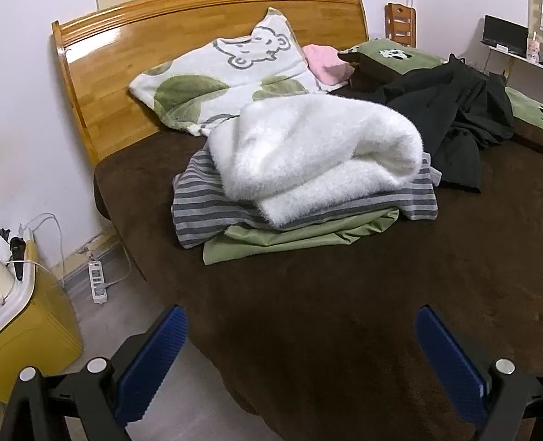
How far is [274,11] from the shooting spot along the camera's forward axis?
912 mm

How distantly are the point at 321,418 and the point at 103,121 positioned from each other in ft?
2.867

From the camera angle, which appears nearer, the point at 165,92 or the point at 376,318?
the point at 376,318

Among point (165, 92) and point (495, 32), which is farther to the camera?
point (495, 32)

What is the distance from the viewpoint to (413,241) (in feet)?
1.272

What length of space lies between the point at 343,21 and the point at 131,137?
3.803 ft

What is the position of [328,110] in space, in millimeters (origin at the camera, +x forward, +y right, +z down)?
(340, 71, -141)

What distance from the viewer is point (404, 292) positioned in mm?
322

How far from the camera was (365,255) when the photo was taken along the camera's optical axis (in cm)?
37.8

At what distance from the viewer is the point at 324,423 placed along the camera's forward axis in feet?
0.720

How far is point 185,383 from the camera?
0.645 meters

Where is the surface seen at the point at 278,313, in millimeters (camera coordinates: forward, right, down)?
(320, 8, 108)

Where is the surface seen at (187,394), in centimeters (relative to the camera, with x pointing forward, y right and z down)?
(62.2, -23.0, 45.0)

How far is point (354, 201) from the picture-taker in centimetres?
36.6

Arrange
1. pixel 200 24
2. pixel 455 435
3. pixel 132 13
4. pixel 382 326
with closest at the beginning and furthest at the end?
1. pixel 455 435
2. pixel 382 326
3. pixel 132 13
4. pixel 200 24

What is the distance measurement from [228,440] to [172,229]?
513 millimetres

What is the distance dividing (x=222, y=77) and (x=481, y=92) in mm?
815

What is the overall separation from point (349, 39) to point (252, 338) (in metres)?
1.485

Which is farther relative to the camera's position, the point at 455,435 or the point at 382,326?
the point at 382,326

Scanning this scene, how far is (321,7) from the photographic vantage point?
1.058 meters

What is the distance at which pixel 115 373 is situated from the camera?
0.217 ft

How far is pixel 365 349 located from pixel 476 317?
0.155 m

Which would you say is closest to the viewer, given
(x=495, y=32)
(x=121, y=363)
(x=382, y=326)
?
(x=121, y=363)
